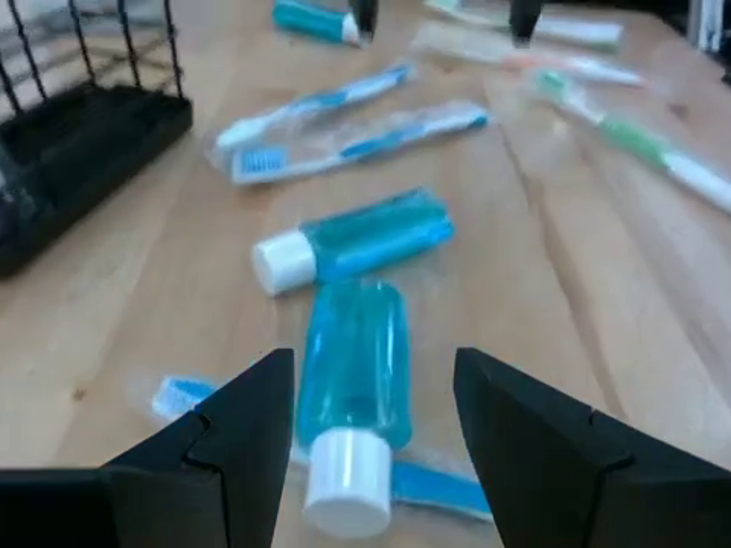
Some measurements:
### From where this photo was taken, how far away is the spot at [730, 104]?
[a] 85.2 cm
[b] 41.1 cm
[b]

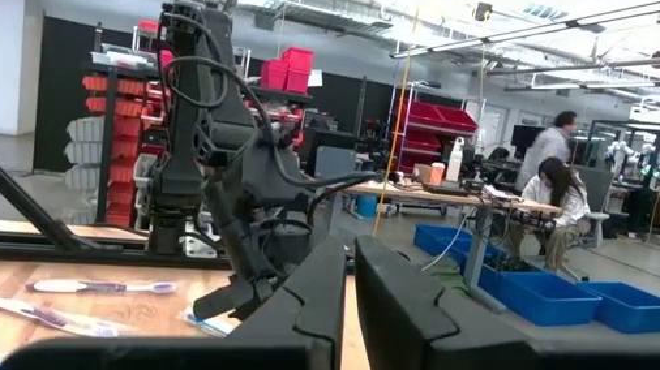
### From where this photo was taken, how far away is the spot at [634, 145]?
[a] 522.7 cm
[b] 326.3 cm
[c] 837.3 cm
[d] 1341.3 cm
[a]

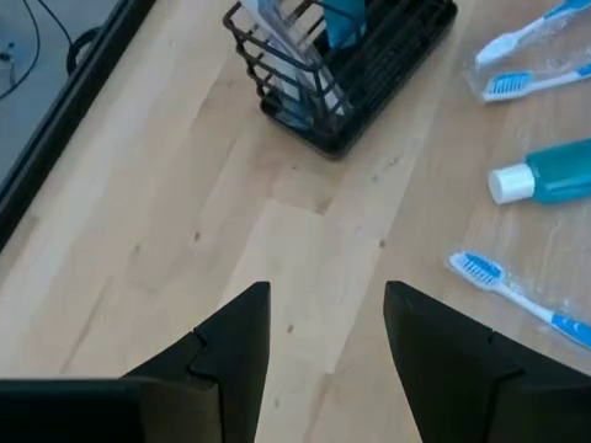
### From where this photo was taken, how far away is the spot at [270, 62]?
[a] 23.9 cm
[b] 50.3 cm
[a]

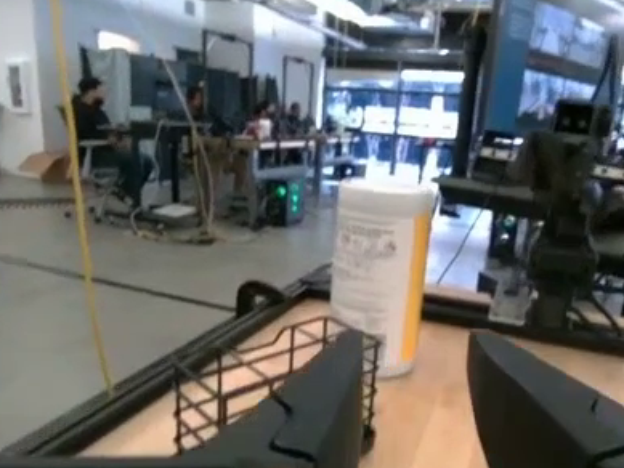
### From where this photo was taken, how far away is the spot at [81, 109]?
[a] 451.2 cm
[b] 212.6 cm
[a]

